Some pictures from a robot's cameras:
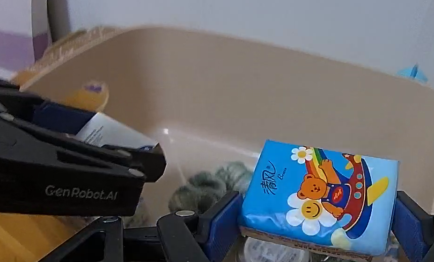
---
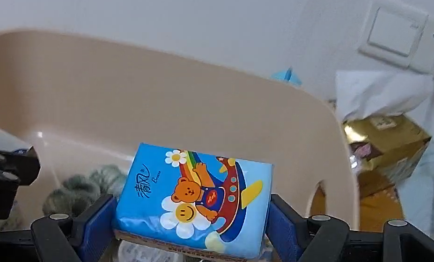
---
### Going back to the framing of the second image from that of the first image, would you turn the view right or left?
right

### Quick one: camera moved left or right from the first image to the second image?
right

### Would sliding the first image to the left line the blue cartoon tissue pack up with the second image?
yes

